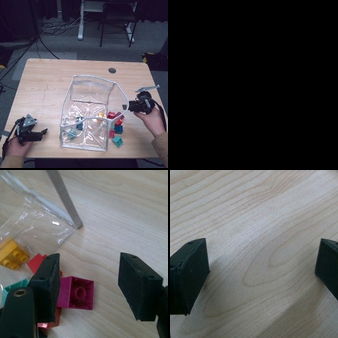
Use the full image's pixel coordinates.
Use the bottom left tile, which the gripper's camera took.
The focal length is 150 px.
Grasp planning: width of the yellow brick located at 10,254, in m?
0.032 meters, roughly.
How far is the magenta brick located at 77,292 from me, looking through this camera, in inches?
Roughly 6.3 inches.
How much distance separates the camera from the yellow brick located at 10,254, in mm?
Estimated at 181 millimeters.
